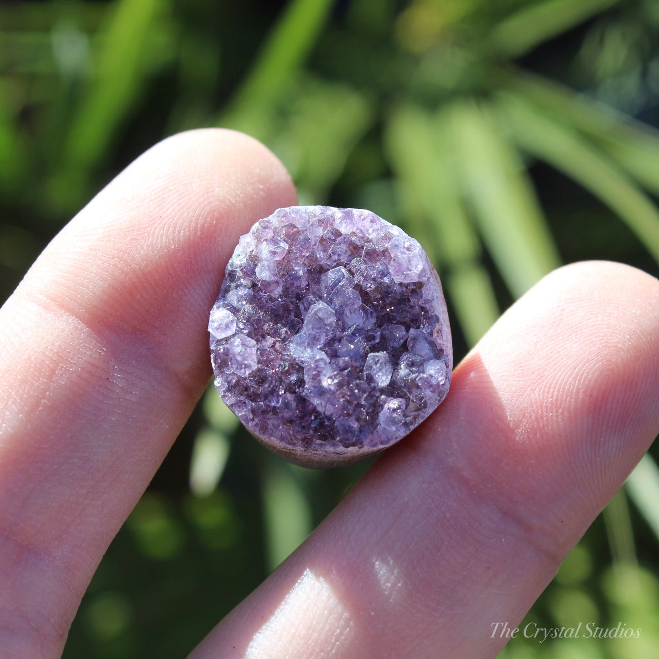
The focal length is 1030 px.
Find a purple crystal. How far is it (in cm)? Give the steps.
Pixel: (331, 334)
Opposite edges: (311, 206), (346, 463)
Apparent size = sqrt((346 - 311)^2 + (463 - 206)^2) = 259 px
Actual size: about 2.5 cm
Depth = focal length * actual size / apparent size = 1030 * 2.5 / 259 = 9.9 cm
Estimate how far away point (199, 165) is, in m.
0.11
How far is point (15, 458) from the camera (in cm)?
9.7
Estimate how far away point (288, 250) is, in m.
0.10
